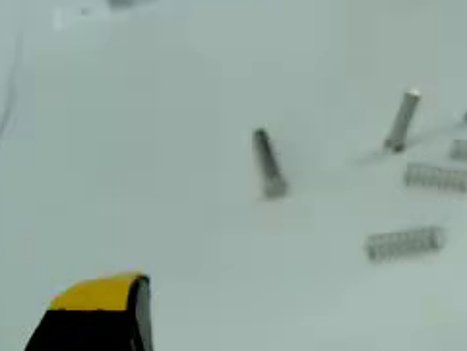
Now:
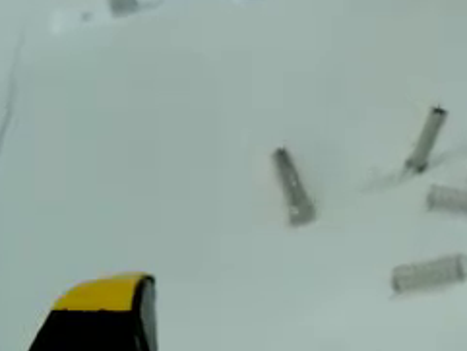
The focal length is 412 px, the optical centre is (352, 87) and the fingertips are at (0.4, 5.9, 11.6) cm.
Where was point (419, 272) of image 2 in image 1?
[394, 241]
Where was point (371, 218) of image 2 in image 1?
[347, 193]
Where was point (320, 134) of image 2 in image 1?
[301, 117]
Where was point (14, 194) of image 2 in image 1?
[14, 181]
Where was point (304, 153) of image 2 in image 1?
[282, 133]
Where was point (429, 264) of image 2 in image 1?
[403, 234]
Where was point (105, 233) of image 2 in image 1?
[97, 217]
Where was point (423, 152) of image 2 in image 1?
[400, 132]
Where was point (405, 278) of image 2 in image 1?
[380, 246]
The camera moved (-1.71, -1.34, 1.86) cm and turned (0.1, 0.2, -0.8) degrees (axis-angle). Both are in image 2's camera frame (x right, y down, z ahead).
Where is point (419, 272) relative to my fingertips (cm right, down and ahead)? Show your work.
Match in image 1: (394, 241)
Lens distortion: too large to triangulate
Depth by eye ≈ 23.7 cm
Right of the camera ≈ 4.2 cm
Down from the camera ≈ 11.6 cm
From the fingertips = (right, down, depth) - fingertips = (4.2, 11.6, 23.7) - (0.4, 5.9, 11.6) = (3.8, 5.7, 12.1) cm
Between the fingers? no
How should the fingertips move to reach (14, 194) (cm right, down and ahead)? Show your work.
Match in image 1: (14, 181)
Lens distortion: too large to triangulate
Depth by eye ≈ 20.5 cm
Right of the camera ≈ -23.3 cm
Down from the camera ≈ 7.4 cm
From the fingertips = (right, down, depth) - fingertips = (-23.3, 7.4, 20.5) - (0.4, 5.9, 11.6) = (-23.7, 1.5, 8.9) cm
Between the fingers? no
